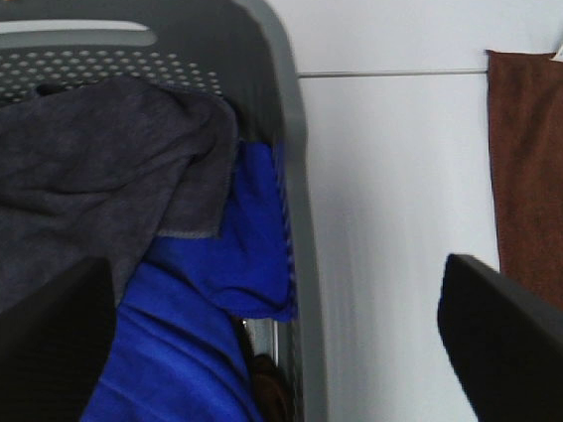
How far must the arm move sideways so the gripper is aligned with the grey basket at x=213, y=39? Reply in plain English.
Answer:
Taken left-right from the claw, the grey basket is located 3.5 cm to the left.
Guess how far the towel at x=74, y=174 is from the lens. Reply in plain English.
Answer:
The towel at x=74, y=174 is at a depth of 33.8 cm.
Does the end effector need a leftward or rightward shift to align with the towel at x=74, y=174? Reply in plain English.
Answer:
From the hand's current position, the towel at x=74, y=174 is to the left.
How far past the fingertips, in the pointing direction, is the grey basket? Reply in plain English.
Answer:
Moving straight along its axis, the tool tip reaches the level of the grey basket after 20.0 cm.
